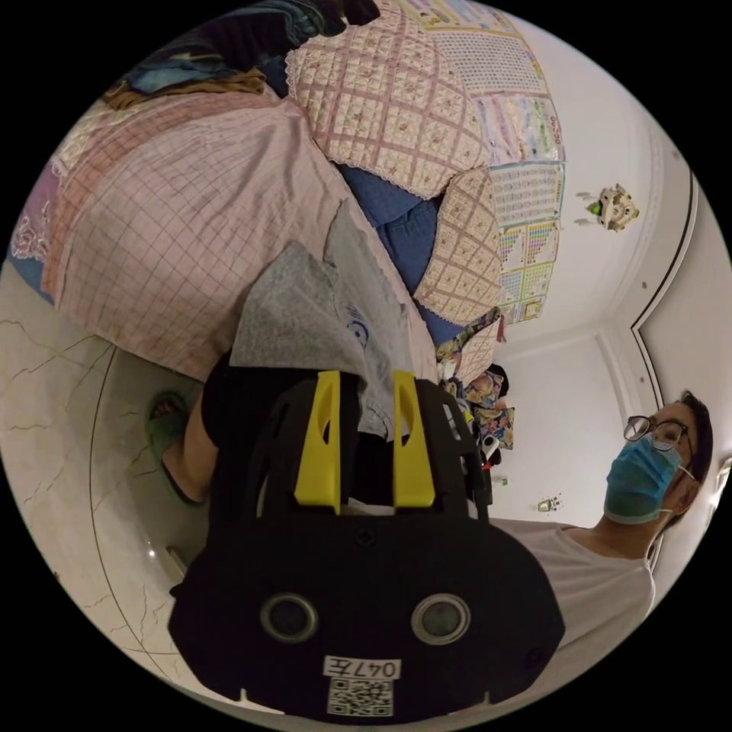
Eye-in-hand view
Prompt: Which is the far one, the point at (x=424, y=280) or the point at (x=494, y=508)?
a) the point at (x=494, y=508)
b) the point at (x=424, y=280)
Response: a)

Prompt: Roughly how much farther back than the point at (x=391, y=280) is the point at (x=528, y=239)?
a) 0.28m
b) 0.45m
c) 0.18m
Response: b)

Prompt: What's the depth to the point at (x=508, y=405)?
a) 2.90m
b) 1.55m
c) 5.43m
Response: a)

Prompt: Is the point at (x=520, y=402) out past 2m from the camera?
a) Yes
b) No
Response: a)

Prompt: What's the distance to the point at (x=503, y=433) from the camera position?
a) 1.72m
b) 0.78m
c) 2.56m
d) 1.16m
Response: c)

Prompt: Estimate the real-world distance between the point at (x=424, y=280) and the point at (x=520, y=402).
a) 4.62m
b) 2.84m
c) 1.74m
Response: b)

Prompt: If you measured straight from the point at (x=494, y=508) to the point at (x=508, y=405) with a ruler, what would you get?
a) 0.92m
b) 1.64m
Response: b)

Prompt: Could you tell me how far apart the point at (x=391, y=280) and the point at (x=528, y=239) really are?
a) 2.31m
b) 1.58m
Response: b)

